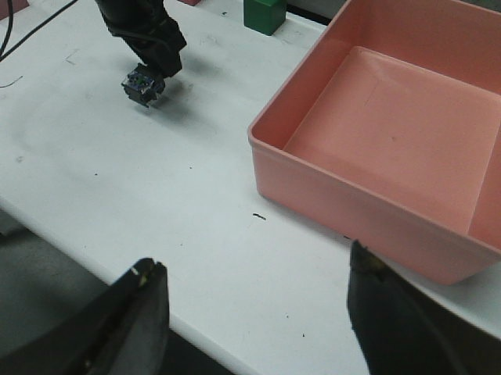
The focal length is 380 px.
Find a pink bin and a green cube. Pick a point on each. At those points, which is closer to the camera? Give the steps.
Pink bin: at (376, 142), depth ≈ 47.1 cm
Green cube: at (263, 15), depth ≈ 56.6 cm
Compare the depths: 47.1 < 56.6
Answer: pink bin
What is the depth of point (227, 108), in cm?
50.5
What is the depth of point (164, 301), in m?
0.112
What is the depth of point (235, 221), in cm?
41.3
